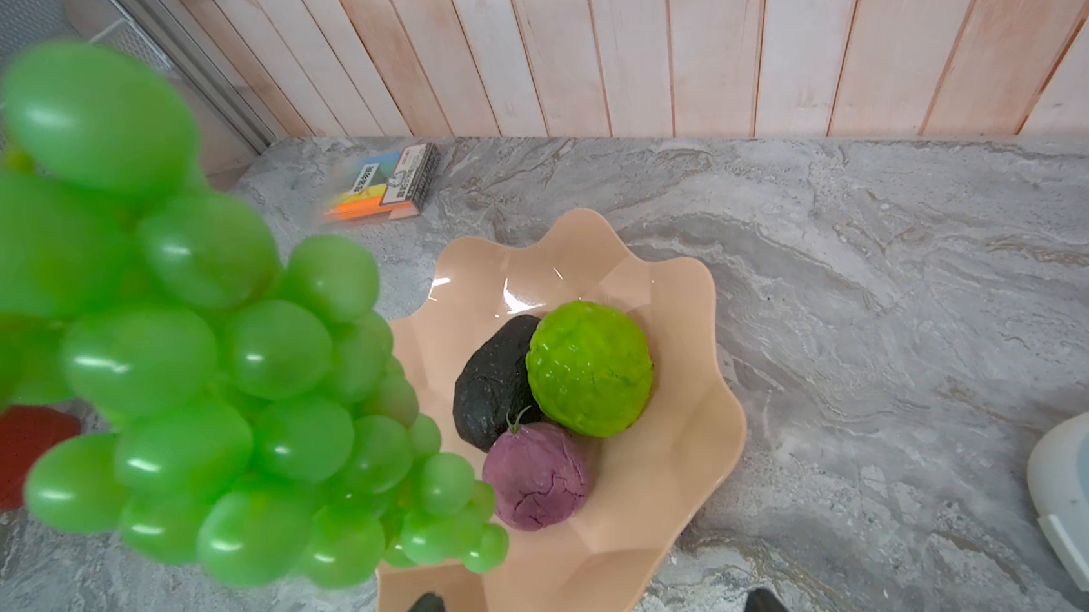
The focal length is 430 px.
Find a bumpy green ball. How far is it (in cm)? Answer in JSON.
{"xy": [588, 367], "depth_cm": 23.3}
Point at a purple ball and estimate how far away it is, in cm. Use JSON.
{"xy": [537, 483], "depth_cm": 22.8}
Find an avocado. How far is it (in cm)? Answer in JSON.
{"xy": [491, 384], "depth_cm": 26.9}
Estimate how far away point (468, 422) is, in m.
0.27
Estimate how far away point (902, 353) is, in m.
0.27
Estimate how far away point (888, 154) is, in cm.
34.6
